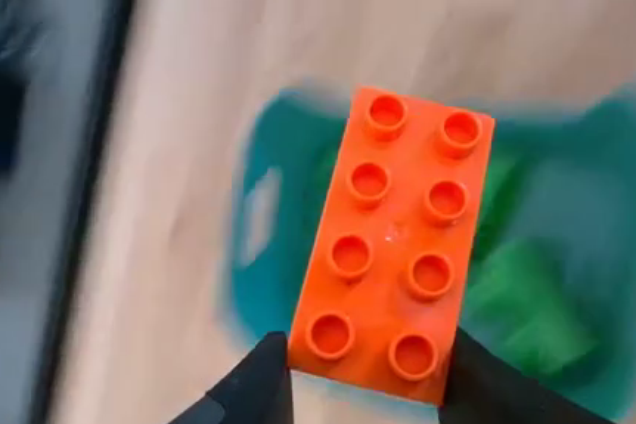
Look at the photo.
what length is the orange studded block
62 millimeters

how wide the orange studded block is?
31 millimeters

